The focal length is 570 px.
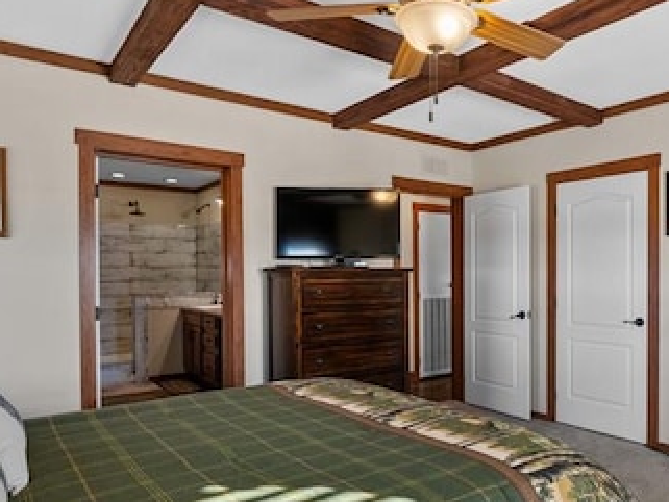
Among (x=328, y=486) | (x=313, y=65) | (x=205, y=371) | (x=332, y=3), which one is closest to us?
(x=328, y=486)

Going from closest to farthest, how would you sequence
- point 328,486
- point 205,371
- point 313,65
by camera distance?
point 328,486, point 313,65, point 205,371

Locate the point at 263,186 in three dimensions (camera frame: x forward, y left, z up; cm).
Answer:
(434, 47, 46)

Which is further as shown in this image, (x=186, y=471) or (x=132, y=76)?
(x=132, y=76)

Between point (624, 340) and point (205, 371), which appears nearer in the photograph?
point (624, 340)

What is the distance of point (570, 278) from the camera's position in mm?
4330

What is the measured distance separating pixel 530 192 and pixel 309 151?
187 cm

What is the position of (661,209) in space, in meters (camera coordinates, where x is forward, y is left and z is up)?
(3.68, -2.30, 0.30)

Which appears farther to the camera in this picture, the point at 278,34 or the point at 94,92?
the point at 94,92

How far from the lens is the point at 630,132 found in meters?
3.91

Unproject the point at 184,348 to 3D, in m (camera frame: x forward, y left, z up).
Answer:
(6.60, 1.58, -1.10)

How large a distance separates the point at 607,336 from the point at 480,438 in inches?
113

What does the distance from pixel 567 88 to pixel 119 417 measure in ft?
10.5

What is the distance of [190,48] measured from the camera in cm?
342

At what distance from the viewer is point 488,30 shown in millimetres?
2269

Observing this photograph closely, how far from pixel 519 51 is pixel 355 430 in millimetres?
1748

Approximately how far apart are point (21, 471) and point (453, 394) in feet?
14.3

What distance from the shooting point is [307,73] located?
3.69 m

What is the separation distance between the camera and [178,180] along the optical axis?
7306 millimetres

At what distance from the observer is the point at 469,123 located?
4.61 meters

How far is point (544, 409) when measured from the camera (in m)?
4.52

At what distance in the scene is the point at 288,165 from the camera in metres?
4.44

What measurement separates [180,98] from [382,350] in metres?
2.21
